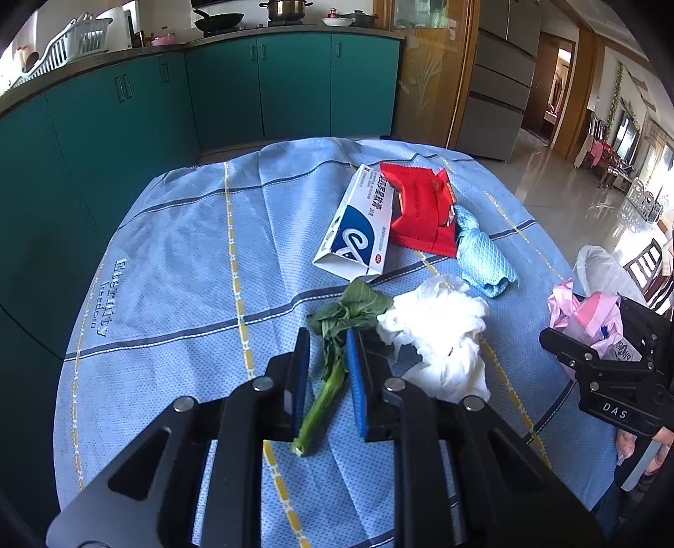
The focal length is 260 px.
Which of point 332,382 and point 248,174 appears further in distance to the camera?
point 248,174

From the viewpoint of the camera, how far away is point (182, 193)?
0.261 m

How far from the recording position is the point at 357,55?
111.5 centimetres

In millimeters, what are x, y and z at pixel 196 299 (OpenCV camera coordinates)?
(-99, 21, 180)

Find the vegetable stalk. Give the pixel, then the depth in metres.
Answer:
(332, 358), 0.143 metres

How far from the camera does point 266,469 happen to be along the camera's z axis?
0.105m

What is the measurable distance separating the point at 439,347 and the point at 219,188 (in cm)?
26.8

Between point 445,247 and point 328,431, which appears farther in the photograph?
point 445,247

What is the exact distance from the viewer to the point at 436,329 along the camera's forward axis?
0.118 meters

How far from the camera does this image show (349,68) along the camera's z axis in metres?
1.178

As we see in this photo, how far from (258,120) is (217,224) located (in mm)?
1454

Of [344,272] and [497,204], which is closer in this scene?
[344,272]

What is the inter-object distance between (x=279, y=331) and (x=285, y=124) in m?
1.584

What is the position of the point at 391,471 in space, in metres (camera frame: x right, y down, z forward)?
(0.036, 0.109, 0.107)

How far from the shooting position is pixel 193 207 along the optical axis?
0.249 m

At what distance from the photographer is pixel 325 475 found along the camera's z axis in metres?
0.106

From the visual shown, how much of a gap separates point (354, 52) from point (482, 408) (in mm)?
1678

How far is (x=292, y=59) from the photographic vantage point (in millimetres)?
1093

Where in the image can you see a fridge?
(501, 76)
